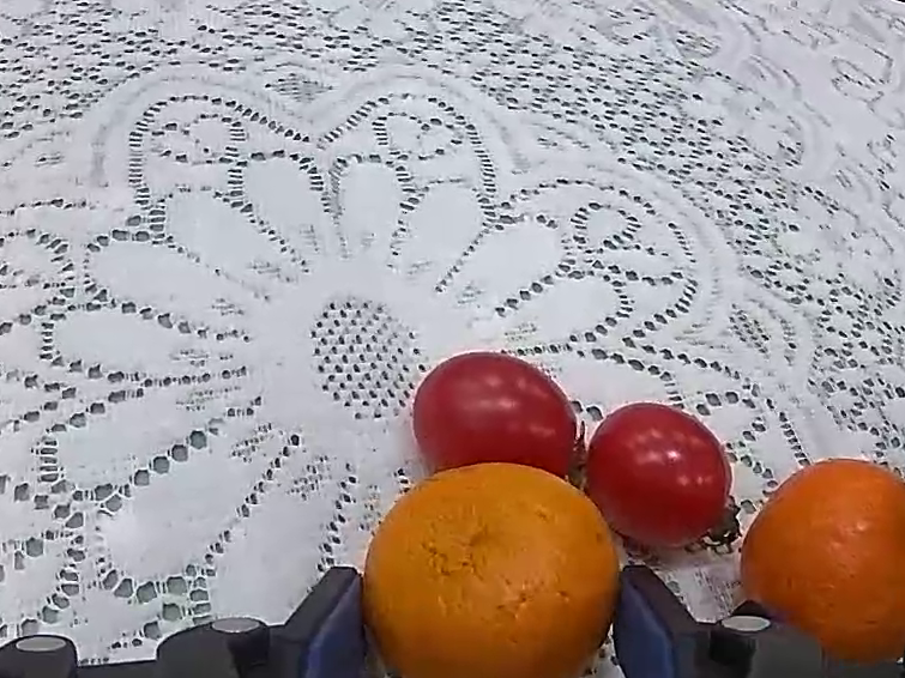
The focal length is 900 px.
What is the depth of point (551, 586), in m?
0.137
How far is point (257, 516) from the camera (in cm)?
17.6
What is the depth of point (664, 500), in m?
0.183
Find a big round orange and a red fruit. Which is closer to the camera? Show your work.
Big round orange: at (490, 573), depth ~ 13.7 cm
Red fruit: at (477, 405), depth ~ 18.1 cm
Compare the depths: 13.7 < 18.1
Answer: big round orange
